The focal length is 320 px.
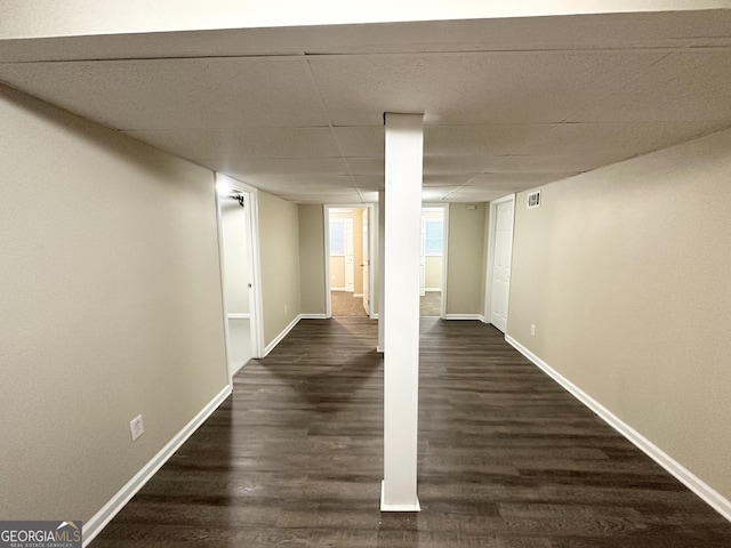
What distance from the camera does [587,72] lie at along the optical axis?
1.09 m

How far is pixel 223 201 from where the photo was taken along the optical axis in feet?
18.5

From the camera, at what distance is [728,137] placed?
1684 millimetres

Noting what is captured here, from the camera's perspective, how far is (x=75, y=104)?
4.48ft

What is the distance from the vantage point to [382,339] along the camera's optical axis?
157 inches

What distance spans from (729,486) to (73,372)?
333 centimetres

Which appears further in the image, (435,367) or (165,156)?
(435,367)

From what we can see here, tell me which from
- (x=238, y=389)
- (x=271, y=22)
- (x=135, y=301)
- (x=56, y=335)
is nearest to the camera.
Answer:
(x=271, y=22)

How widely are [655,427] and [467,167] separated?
7.36 feet

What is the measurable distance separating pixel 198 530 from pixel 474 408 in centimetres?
215

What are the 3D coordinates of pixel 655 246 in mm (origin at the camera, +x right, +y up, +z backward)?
(1924, 186, -2143)

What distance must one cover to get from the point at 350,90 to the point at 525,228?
356 cm

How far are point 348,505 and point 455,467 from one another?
2.42 ft

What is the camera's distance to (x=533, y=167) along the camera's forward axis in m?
2.65

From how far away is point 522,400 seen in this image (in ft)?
9.66

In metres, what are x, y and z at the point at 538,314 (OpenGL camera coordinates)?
(2.01, -0.47, -3.74)

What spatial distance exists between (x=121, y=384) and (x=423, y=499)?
1.80 meters

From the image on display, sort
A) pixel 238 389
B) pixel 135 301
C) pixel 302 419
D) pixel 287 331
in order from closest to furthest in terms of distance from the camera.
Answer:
pixel 135 301 → pixel 302 419 → pixel 238 389 → pixel 287 331

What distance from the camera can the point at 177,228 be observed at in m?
2.28

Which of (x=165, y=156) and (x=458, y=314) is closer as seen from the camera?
(x=165, y=156)

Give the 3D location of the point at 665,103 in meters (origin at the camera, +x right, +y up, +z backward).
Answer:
(1.26, 0.72, -1.35)

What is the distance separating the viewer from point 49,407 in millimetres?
1379

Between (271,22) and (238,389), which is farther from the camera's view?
(238,389)
